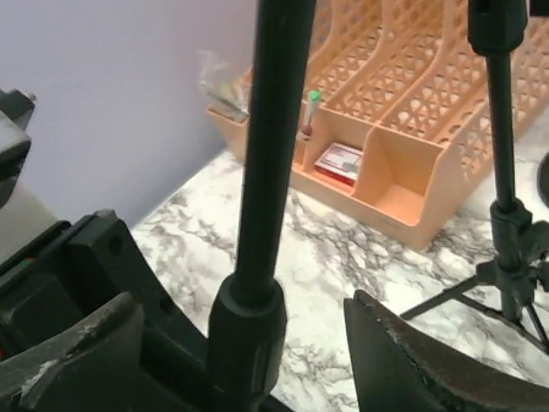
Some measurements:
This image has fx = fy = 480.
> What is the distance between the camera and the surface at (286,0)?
around 0.086 m
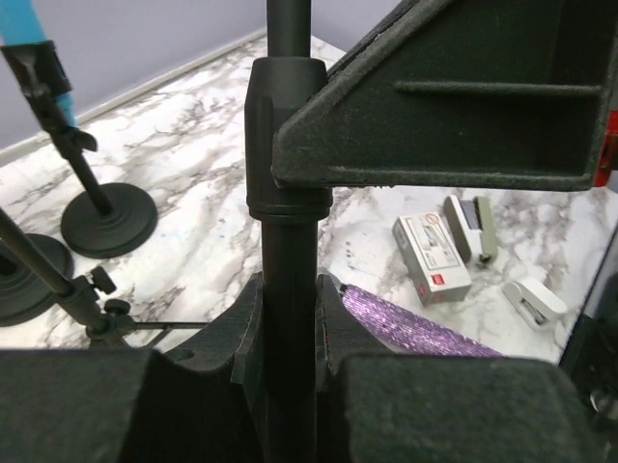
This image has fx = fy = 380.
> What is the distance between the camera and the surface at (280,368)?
around 0.116 m
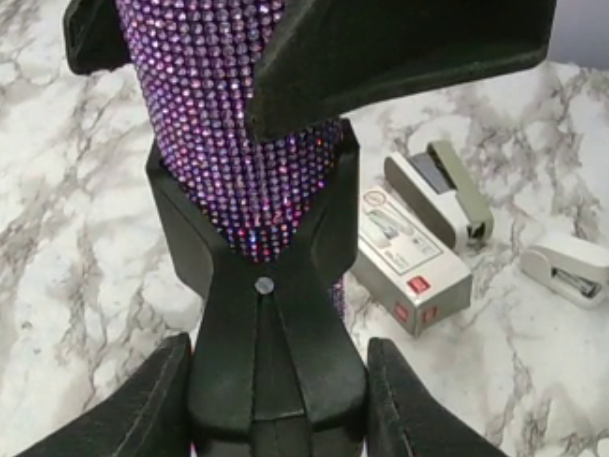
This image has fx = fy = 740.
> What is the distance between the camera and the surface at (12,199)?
around 0.608 m
